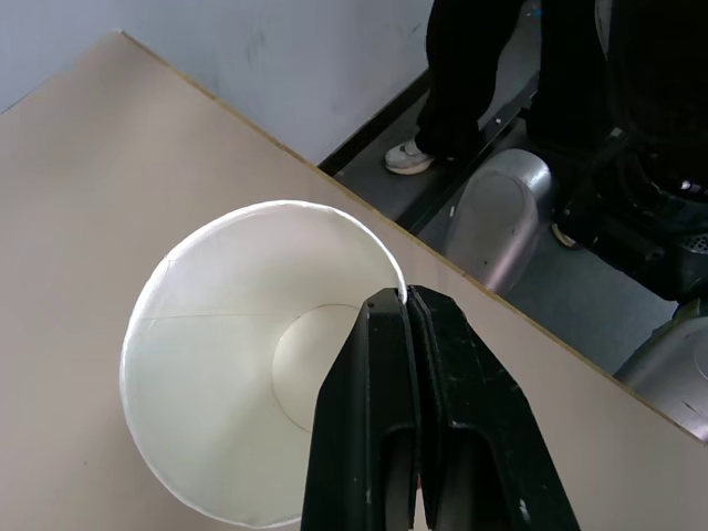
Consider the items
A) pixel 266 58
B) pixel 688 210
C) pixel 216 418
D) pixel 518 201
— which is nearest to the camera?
pixel 216 418

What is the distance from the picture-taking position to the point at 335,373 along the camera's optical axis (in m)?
0.071

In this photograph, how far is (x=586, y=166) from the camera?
0.340 m

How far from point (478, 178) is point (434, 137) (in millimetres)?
711

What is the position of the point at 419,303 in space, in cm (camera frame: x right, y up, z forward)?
(1.3, -0.7, 8.5)

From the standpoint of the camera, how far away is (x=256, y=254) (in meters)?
0.131

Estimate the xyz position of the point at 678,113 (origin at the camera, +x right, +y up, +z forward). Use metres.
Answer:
(0.169, 0.080, 0.224)

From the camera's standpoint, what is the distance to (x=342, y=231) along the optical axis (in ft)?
0.375

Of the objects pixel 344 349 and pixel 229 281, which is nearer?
pixel 344 349

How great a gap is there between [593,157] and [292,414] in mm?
308

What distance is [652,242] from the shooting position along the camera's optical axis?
31.6 cm

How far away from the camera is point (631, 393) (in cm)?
25.6

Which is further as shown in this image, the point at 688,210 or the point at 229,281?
the point at 688,210

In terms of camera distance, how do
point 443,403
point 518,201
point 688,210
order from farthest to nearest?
point 518,201 → point 688,210 → point 443,403

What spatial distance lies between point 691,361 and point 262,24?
78.1 centimetres

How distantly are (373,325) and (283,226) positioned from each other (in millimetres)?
56

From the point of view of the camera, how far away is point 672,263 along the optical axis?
0.319 metres

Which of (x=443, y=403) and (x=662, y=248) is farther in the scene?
(x=662, y=248)

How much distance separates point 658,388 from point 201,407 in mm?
351

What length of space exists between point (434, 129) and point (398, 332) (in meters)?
1.051

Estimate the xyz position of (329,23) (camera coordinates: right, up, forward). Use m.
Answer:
(-0.048, 0.483, 0.858)

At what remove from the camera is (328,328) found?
0.541 feet

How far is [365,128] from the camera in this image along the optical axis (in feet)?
3.829
